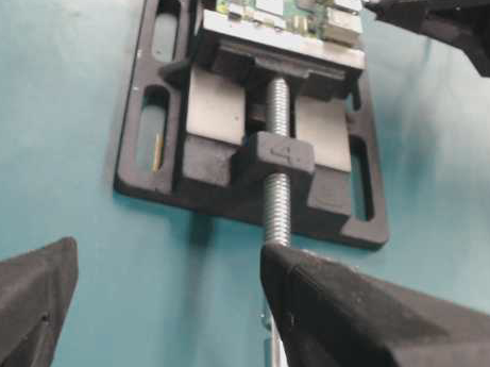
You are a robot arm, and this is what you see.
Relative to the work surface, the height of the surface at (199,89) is 0.028 meters.
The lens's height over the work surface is 0.296 meters.
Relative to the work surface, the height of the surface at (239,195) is 0.021 meters.
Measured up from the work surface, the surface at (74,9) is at 0.000 meters.
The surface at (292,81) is 0.043 meters above the work surface.
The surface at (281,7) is 0.055 meters above the work surface.
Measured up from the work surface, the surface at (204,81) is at 0.028 meters.
